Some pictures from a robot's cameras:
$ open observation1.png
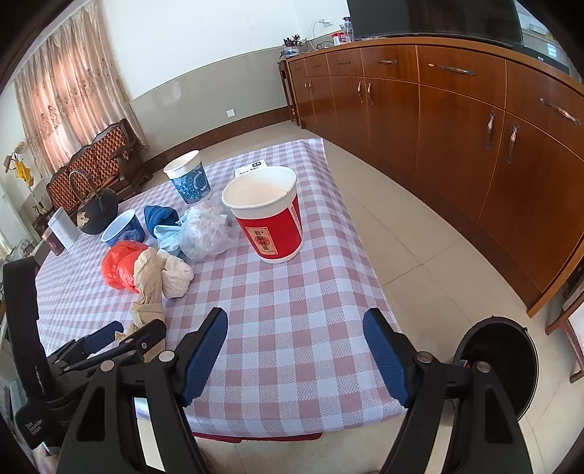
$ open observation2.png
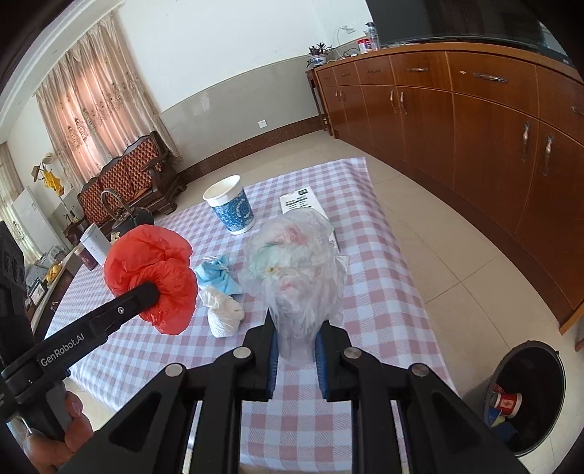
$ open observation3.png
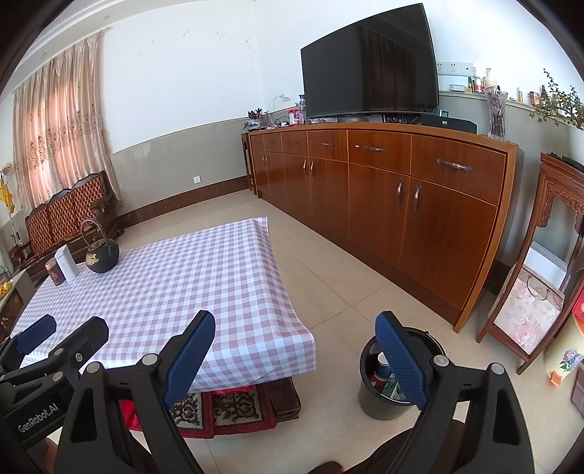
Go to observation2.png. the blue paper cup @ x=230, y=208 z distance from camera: 334 mm
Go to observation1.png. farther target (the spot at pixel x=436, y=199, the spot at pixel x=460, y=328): the spot at pixel x=436, y=199
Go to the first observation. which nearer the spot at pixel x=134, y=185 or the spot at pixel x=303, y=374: the spot at pixel x=303, y=374
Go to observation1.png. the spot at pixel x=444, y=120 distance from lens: 572 mm
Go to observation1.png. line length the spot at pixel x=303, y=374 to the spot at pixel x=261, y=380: 33 mm
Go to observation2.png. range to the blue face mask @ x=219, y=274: 279 mm
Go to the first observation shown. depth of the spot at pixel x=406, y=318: 591 mm
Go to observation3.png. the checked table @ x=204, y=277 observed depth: 495 mm
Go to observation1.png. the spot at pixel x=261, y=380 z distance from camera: 149 mm
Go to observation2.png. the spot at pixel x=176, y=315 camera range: 147 mm
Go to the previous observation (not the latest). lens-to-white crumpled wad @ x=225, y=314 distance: 224 mm
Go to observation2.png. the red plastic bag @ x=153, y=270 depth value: 144 mm
